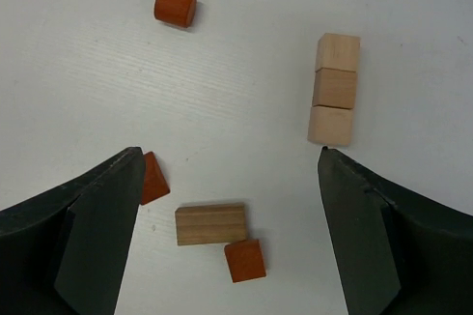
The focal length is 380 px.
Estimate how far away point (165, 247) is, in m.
0.335
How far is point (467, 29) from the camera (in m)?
0.335
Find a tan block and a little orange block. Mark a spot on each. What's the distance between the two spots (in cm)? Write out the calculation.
Tan block: pixel (330, 128), depth ≈ 30.5 cm
Little orange block: pixel (244, 254), depth ≈ 31.5 cm
Gap across the image ≈ 12.5 cm
Depth gap = 31.5 − 30.5 = 1.0 cm
Total distance = √(gap across the image² + depth gap²) = √(12.5² + 1.0²) = 12.5 cm
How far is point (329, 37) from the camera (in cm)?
30.9
